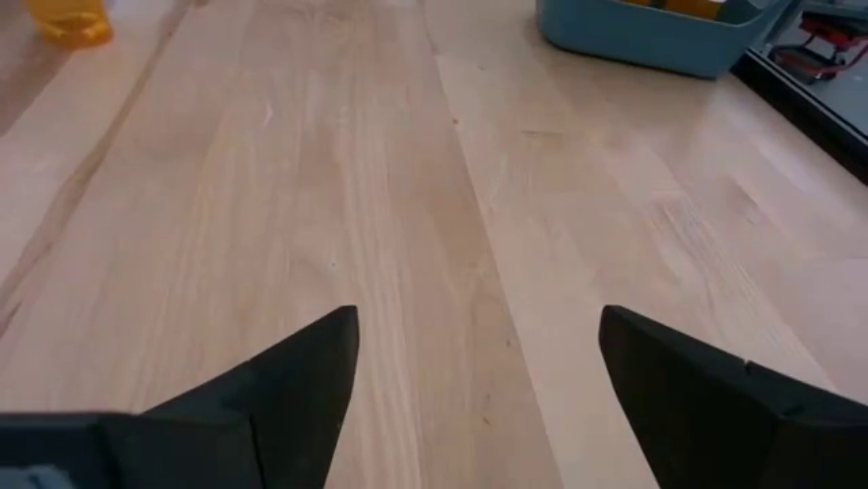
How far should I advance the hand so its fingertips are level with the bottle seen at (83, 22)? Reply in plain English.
Projected onto the approach axis, the distance from the fingertips to the bottle seen at (83, 22) comes to 204 millimeters.
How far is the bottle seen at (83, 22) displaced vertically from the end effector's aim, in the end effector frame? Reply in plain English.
In the end effector frame, the vertical misalignment between the approach axis and the bottle seen at (83, 22) is 91 millimeters up.
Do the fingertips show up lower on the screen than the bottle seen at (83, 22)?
Yes.
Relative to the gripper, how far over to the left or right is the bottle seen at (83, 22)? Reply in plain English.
The TCP must translate sideways to align with the bottle seen at (83, 22), by 229 millimeters to the left.
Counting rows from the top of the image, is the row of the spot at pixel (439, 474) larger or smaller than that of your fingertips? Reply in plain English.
The row number is larger for the spot at pixel (439, 474).
